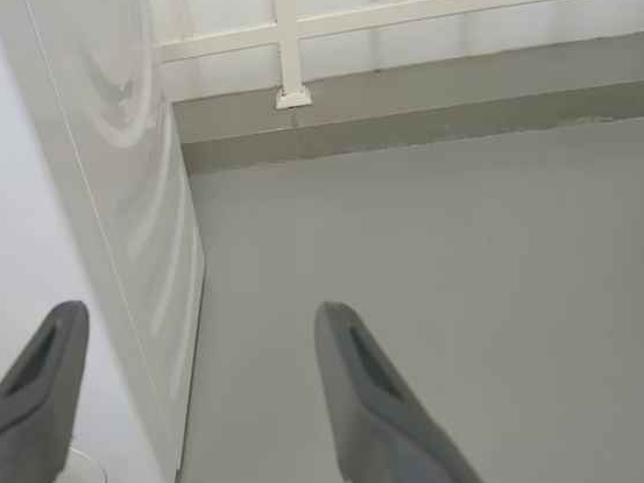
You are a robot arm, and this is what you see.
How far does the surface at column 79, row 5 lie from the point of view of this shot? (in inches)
15.8 inches.
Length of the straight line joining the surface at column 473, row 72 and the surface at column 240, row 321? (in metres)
0.729 metres.
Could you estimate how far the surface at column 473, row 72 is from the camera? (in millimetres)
1193 millimetres.
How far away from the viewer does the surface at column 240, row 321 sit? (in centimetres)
75.8 centimetres.
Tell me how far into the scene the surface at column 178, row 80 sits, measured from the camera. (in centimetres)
114.5 centimetres.
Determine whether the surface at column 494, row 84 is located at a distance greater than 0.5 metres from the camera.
Yes.
